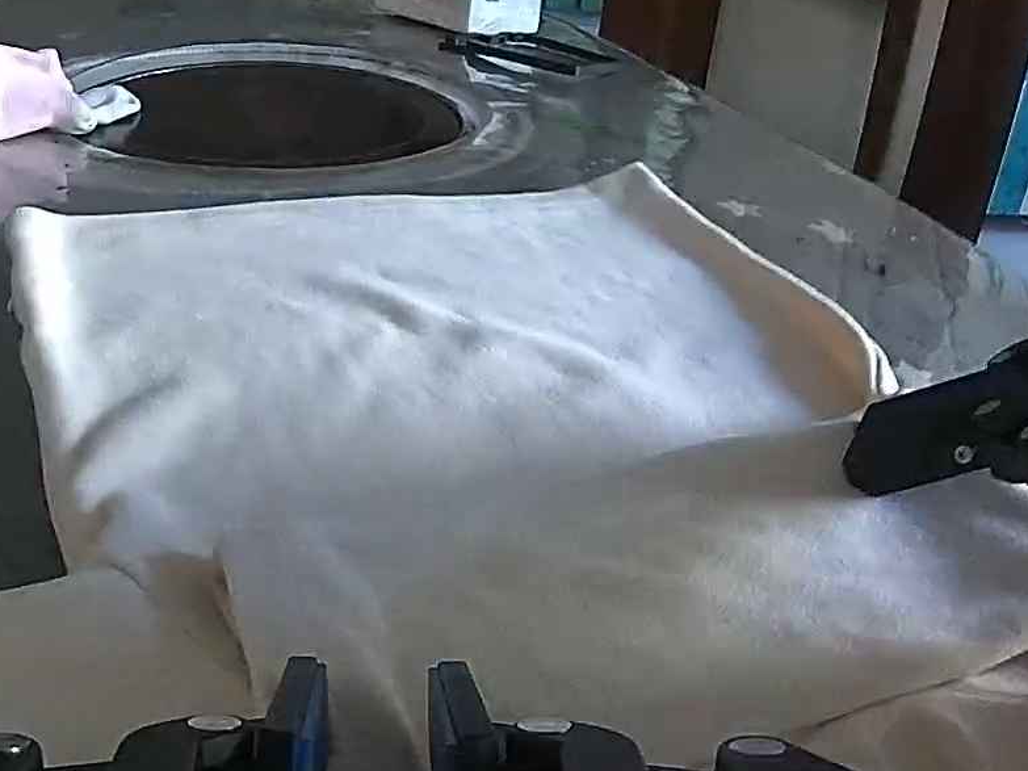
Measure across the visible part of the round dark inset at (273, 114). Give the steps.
Real span ~ 18.2 cm
Endpoints: (141, 114), (460, 114)
Span in the image = 460 - 141 = 319 px
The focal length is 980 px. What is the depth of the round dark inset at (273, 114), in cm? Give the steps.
Depth = focal length * real span / span in the image = 980 * 18.2 / 319 = 55.9 cm
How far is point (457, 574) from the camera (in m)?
0.210
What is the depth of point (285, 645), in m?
0.176
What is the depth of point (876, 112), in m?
2.051
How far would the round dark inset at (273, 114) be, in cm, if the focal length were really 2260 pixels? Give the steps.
Depth = focal length * real span / span in the image = 2260 * 18.2 / 319 = 128.9 cm
